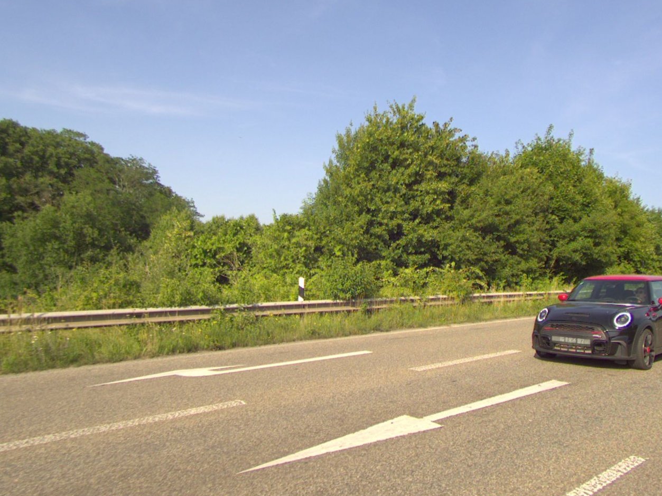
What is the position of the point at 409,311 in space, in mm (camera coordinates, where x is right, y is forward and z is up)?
(2139, 14249, -1652)

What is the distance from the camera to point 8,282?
36199 millimetres

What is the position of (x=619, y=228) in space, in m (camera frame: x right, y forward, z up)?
(14.85, 27.22, 0.93)

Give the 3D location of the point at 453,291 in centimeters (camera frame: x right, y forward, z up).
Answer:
(380, 1631, -129)

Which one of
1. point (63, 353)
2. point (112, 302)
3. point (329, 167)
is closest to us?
point (63, 353)

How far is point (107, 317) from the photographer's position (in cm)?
938

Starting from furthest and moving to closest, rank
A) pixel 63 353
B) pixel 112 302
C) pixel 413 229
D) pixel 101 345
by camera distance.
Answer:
pixel 413 229, pixel 112 302, pixel 101 345, pixel 63 353

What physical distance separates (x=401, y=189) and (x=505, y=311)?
5.99 metres

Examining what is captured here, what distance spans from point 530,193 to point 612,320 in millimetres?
18691

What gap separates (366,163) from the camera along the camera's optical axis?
21156mm

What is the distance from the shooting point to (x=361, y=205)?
66.9ft

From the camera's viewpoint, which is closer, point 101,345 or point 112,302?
point 101,345

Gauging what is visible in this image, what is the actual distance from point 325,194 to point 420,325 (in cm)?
948

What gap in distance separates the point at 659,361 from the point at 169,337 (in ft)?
27.7

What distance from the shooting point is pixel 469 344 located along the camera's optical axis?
10438 mm

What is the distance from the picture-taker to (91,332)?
32.7 feet

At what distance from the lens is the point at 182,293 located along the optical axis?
415 inches

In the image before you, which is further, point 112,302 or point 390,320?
point 390,320

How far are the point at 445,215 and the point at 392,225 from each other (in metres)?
2.46

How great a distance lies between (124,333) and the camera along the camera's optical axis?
9609mm

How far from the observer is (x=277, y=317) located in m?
11.4

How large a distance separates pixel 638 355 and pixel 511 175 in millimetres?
15589
